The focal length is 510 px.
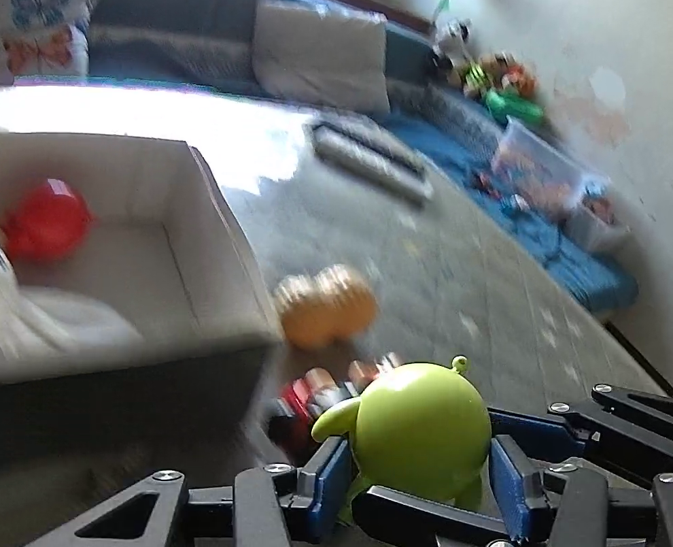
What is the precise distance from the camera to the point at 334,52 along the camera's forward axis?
1924mm

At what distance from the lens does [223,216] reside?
278 mm

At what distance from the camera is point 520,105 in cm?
201.6

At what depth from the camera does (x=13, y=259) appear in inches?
10.46

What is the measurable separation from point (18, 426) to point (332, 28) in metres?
2.003

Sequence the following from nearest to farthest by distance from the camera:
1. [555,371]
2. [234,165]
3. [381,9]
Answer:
1. [555,371]
2. [234,165]
3. [381,9]

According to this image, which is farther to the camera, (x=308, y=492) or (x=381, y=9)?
(x=381, y=9)

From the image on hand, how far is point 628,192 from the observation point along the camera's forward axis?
1794 millimetres

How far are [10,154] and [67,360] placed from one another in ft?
0.638

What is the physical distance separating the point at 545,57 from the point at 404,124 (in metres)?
0.753

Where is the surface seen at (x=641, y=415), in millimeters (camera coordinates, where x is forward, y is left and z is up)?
(174, -123, -56)

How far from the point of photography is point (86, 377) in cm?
17.3

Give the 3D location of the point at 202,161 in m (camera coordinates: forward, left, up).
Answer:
(0.321, 0.089, 0.074)

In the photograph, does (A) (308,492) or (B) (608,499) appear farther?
(A) (308,492)

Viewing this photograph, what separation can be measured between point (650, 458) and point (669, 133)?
6.566 feet

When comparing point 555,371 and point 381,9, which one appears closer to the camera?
point 555,371

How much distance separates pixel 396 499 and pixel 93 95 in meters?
0.564

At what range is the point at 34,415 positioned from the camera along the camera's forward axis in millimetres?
172

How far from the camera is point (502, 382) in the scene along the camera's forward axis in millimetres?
379

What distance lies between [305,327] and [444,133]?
209.0 centimetres

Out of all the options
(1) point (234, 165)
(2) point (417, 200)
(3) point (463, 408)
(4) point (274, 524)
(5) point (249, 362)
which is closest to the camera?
(4) point (274, 524)

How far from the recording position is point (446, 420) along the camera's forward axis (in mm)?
146

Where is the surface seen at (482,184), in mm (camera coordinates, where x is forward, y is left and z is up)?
(1793, -528, 333)
